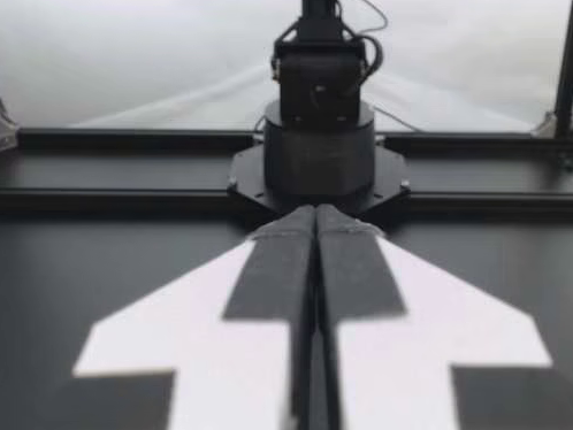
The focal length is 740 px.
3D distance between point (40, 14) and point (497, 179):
59.4 centimeters.
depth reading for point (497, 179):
83.3 centimeters.
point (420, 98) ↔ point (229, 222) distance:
35.8 centimeters.
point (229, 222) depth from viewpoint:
76.2 centimeters.
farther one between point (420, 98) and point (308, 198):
Point (420, 98).
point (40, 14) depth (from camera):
92.3 centimeters.
